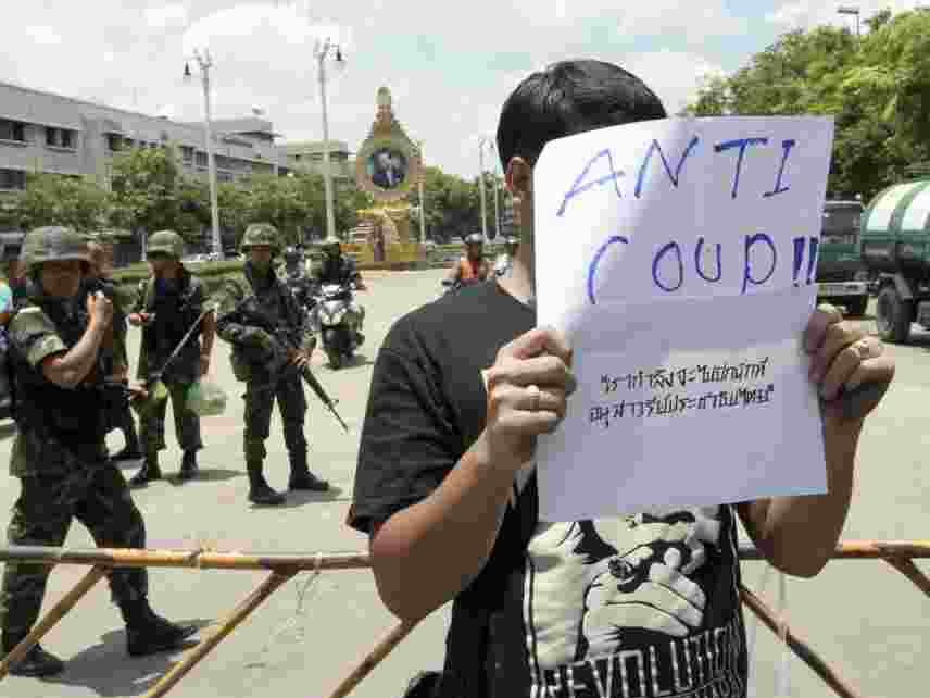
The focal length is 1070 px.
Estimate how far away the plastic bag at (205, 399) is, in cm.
783.6
